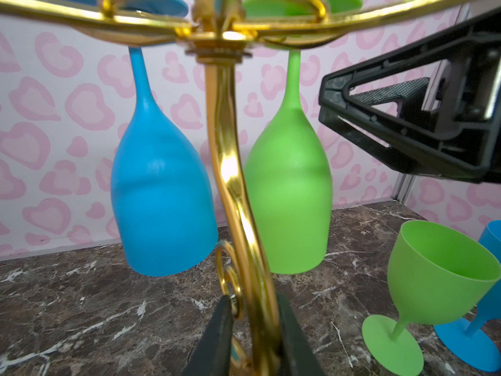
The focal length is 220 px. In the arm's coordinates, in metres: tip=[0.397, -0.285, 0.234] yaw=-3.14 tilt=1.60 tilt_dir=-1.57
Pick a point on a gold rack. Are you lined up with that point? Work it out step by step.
Gold rack: at (220, 35)
Where the gripper would land if lowered straight down: (249, 308)
Offset right in the image ≈ -0.014 m
Offset up in the image ≈ 0.009 m
Image right, in the arm's axes = (cos(yaw), sin(yaw)) = (cos(-3.14), sin(-3.14)) = (-1.000, -0.002)
Image up, in the arm's axes = (-sin(yaw), cos(yaw)) = (0.002, -1.000)
Move = offset right · image right + offset up · image up = -0.014 · (-1.000, -0.002) + 0.009 · (0.002, -1.000) = (0.014, -0.009) m
Goal = tip + move = (0.397, -0.285) + (0.014, -0.009) = (0.411, -0.294) m
Length of the move = √(0.014² + (-0.009)²) = 0.017 m
Lined up (within 0.02 m)? 0.017 < 0.02, so yes
